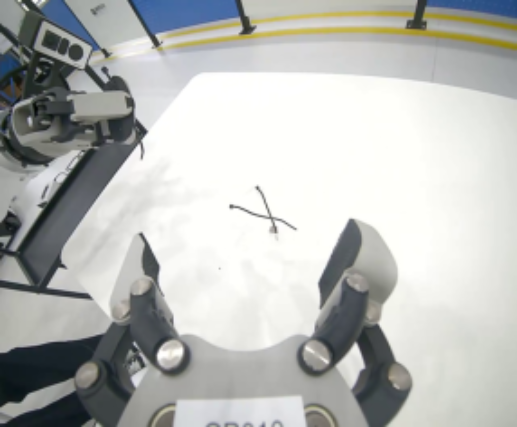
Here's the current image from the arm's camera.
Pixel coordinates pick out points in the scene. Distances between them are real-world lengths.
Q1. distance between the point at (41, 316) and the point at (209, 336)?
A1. 145.1 cm

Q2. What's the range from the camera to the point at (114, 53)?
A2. 212.3 cm

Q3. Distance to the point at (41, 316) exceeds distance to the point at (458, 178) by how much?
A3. 78.0 cm

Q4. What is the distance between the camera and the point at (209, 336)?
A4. 24.7 cm

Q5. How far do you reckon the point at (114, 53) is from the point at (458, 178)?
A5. 313.7 cm

